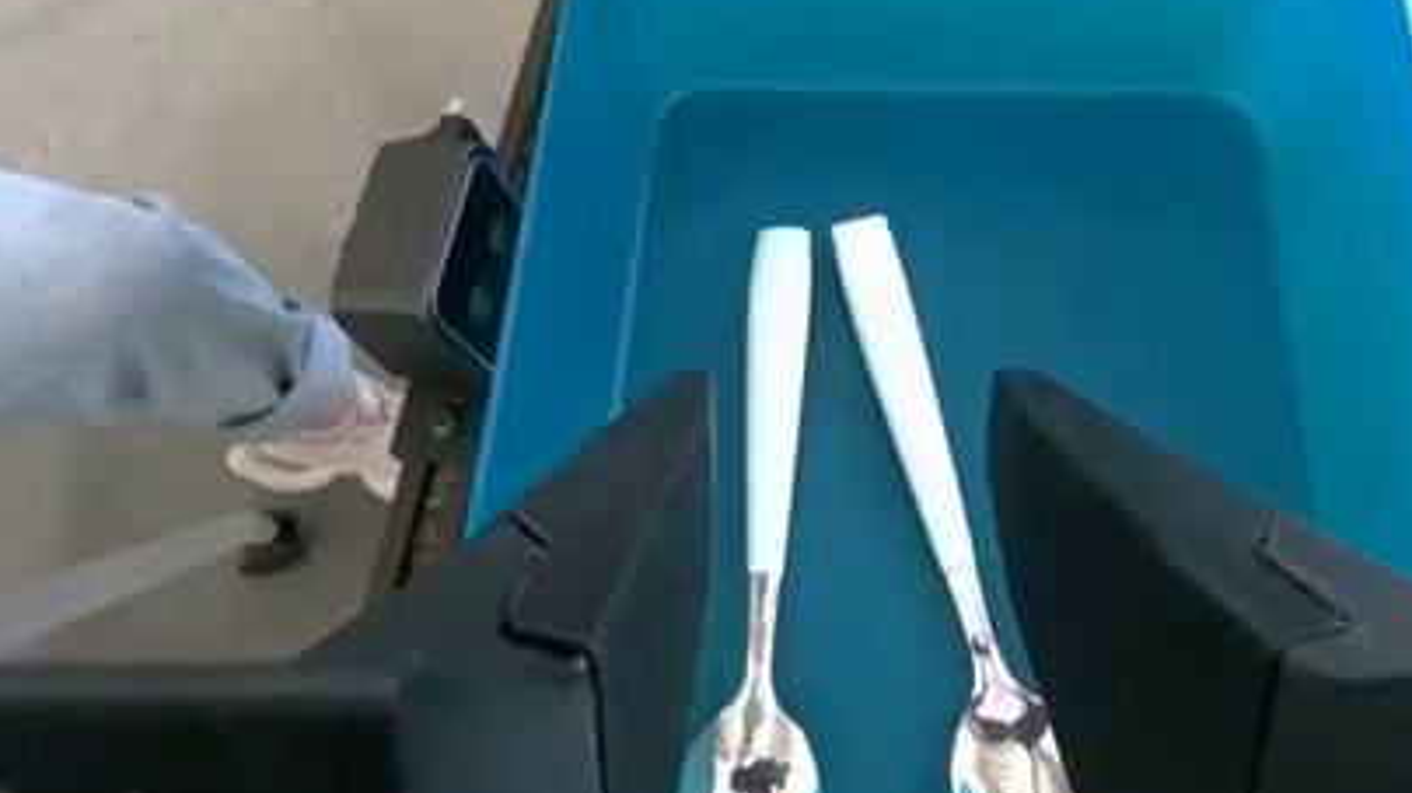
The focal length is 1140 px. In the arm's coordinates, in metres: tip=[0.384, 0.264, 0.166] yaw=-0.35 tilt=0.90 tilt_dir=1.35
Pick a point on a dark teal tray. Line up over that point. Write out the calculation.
Dark teal tray: at (602, 141)
Where the gripper would land: (929, 701)
Gap right in the image: about -0.072 m
Gap up in the image: about 0.126 m
Image right, in the arm's axes = (cos(yaw), sin(yaw)) = (cos(-0.35), sin(-0.35)) = (0.939, -0.343)
Image up, in the arm's axes = (-sin(yaw), cos(yaw)) = (0.343, 0.939)
Move = gap right * image right + gap up * image up = -0.072 * (0.939, -0.343) + 0.126 * (0.343, 0.939) = (-0.024, 0.143) m
Target = tip + move = (0.384, 0.264) + (-0.024, 0.143) = (0.360, 0.407) m
Distance to move = sqrt((-0.024)^2 + 0.143^2) = 0.145 m
Lined up already (within 0.02 m)? 0.145 >= 0.02, so no
